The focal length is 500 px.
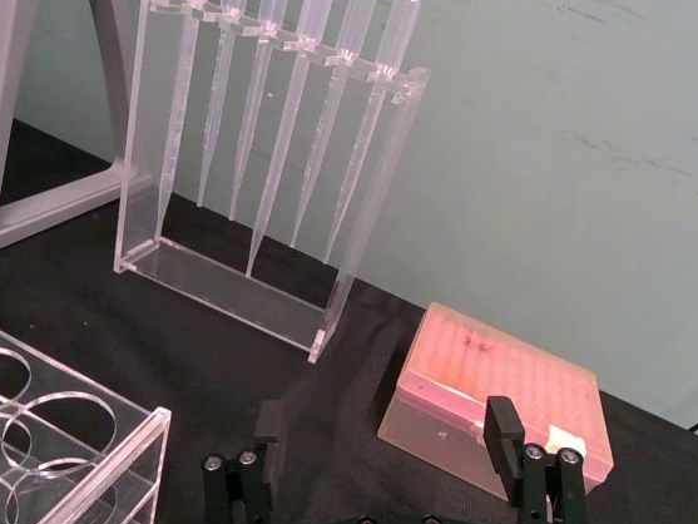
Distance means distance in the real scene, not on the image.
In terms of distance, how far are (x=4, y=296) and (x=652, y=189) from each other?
0.659 metres

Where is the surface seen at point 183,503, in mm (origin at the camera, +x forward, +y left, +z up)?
(224, 75, -109)

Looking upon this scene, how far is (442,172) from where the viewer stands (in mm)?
672

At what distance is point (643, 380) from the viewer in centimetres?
70.8

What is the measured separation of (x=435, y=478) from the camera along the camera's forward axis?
0.273 metres

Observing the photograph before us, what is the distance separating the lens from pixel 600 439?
0.255m

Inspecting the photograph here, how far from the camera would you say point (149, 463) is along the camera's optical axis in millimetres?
167

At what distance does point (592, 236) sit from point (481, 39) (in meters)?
0.287

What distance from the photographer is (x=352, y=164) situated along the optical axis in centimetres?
28.8

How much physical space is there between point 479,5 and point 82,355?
55.2 centimetres

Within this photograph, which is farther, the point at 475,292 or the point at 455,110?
the point at 475,292

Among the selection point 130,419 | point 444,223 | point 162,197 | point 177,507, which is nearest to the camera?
point 130,419

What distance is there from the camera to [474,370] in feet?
0.921

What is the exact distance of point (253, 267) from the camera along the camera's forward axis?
1.250 ft

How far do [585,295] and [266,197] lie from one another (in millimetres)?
534

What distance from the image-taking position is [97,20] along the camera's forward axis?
13.29 inches

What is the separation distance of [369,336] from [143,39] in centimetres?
23.3

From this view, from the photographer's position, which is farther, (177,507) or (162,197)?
(162,197)

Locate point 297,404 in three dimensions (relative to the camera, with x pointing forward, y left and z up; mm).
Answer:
(288, 30, -82)

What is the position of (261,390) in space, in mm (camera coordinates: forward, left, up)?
(289, 51, -75)

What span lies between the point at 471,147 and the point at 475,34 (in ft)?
0.450

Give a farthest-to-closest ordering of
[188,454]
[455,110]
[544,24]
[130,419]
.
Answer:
1. [455,110]
2. [544,24]
3. [188,454]
4. [130,419]

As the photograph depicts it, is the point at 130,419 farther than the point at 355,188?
No
